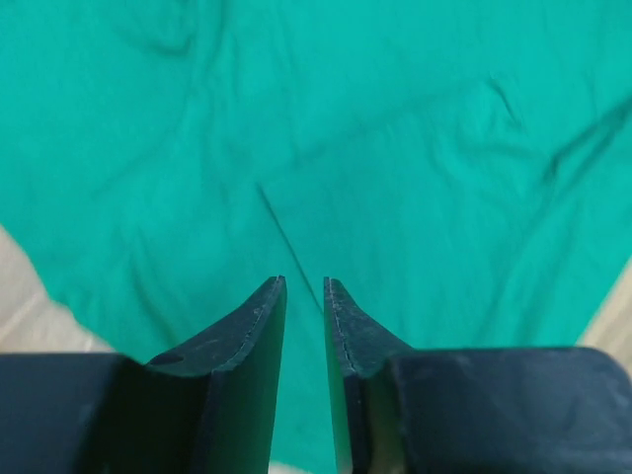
Find the real distance, not the image one, between the point at (553, 288) and the point at (282, 47).
Answer:
~23.2 centimeters
Depth reading at the point at (553, 288)?
Answer:
~25.6 centimeters
Which is closest to the camera between the point at (25, 43) and the point at (546, 255)?
Answer:
the point at (25, 43)
